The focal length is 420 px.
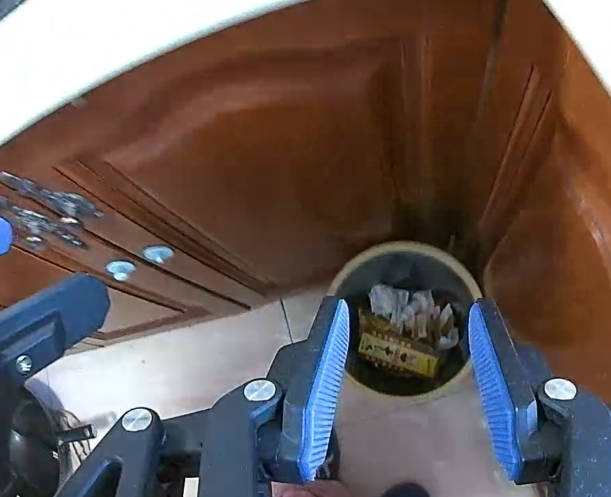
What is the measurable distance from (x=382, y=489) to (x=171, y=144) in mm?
714

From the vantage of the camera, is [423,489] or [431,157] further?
[423,489]

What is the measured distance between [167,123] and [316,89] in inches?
4.19

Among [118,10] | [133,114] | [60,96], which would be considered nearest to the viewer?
[118,10]

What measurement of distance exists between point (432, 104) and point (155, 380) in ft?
2.856

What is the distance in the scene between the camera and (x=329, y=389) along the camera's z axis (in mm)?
83

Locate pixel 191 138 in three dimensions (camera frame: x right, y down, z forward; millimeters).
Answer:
(-87, -78, 298)

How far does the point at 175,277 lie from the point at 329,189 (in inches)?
11.46

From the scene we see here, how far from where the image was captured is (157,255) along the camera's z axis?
1.651 ft

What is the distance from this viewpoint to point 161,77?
0.225 meters

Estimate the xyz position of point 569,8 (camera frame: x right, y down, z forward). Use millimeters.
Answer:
(112, -107, 136)

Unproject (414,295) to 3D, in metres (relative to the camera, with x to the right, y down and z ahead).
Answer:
(0.190, 0.085, 0.723)

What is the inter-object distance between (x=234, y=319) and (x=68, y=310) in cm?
76.0

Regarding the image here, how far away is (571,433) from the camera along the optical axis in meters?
0.057

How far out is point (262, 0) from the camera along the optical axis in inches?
6.92

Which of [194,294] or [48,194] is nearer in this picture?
[48,194]

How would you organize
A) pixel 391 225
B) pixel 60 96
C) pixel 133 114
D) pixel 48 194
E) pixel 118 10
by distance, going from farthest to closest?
1. pixel 391 225
2. pixel 48 194
3. pixel 133 114
4. pixel 60 96
5. pixel 118 10

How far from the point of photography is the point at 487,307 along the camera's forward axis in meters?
0.102

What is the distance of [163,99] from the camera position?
246mm

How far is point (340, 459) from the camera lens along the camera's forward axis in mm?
745

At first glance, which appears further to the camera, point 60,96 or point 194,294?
point 194,294

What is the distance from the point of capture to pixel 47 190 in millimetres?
304

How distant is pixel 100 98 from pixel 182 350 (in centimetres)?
77.9
